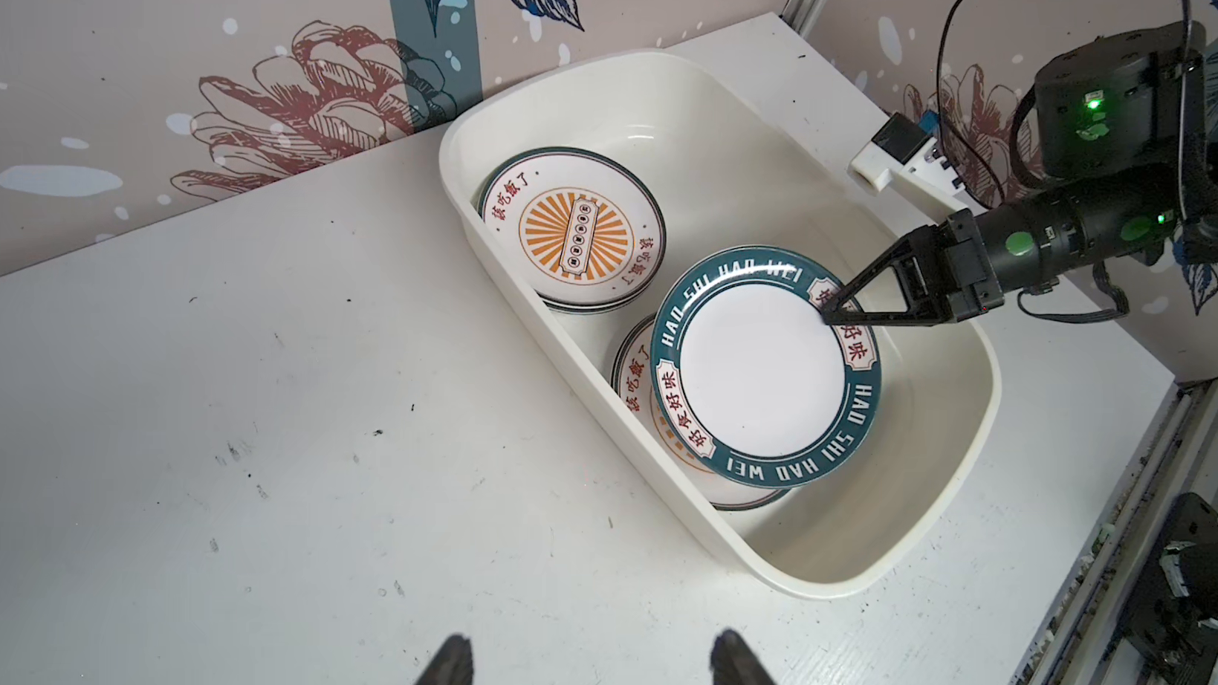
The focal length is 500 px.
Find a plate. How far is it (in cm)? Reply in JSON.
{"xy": [769, 382], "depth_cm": 40.5}
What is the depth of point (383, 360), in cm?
41.3
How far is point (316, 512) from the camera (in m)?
0.356
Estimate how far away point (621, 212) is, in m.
0.506
